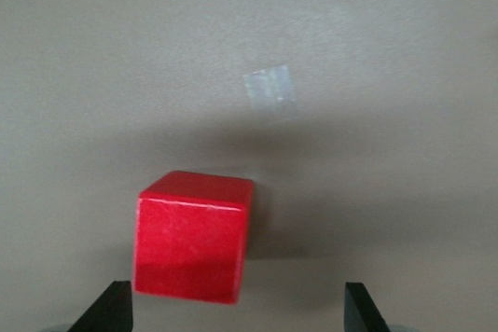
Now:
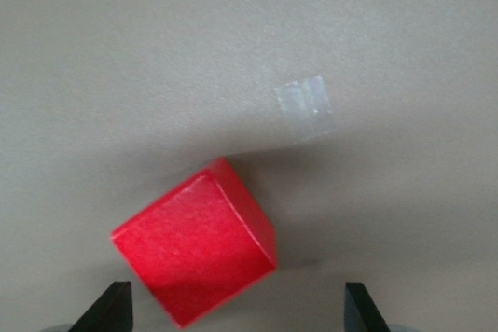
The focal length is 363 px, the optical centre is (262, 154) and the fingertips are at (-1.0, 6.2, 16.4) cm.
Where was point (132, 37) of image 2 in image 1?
[113, 20]
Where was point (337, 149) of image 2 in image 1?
[298, 135]
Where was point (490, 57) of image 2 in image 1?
[444, 57]
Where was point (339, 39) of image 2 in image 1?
[305, 32]
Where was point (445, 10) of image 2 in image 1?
[405, 11]
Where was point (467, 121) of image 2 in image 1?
[421, 116]
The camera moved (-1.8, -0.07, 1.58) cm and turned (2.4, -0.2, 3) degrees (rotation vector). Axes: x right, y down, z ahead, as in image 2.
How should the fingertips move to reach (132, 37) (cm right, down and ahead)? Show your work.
Same point in image 1: (113, 20)
Lens distortion: small
Corrected for the turn = (113, 20) rotated by (-2.4, 0.2, -3) degrees = (110, 45)
Parallax in x = 110 - 132 = -22 px
Pixels from centre = 110 - 262 = -152 px
Depth = (focal length * move right - pixels from centre * move ahead) / parallax = (363 * (-1.8) - (-152) * 1.58) / (-22) = (-653.4 - (-240.16)) / (-22) = -413.24 / (-22) = 18.8 cm
Right of the camera = (x - centre x) * depth / focal length = (132 - 262) * 18.8 / 363 = -6.7 cm
Down from the camera = (y - centre y) * depth / focal length = (37 - 154) * 18.8 / 363 = -6.1 cm
Offset = (right, down, depth) - fingertips = (-6.7, -6.1, 18.8) - (-1.0, 6.2, 16.4) = (-5.7, -12.3, 2.4) cm
Would closing now pinch that exact spot? no
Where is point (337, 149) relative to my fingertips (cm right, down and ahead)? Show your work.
Same point in image 1: (298, 135)
Lens distortion: small
Corrected for the turn = (298, 135) rotated by (-2.4, 0.2, -3) degrees = (299, 148)
Parallax in x = 299 - 337 = -38 px
Pixels from centre = 299 - 262 = 37 px
Depth = (focal length * move right - pixels from centre * move ahead) / parallax = (363 * (-1.8) - 37 * 1.58) / (-38) = (-653.4 - 58.46) / (-38) = -711.86 / (-38) = 18.7 cm
Right of the camera = (x - centre x) * depth / focal length = (337 - 262) * 18.7 / 363 = 3.9 cm
Down from the camera = (y - centre y) * depth / focal length = (149 - 154) * 18.7 / 363 = -0.3 cm
Offset = (right, down, depth) - fingertips = (3.9, -0.3, 18.7) - (-1.0, 6.2, 16.4) = (4.9, -6.5, 2.3) cm
Would closing now pinch that exact spot? no
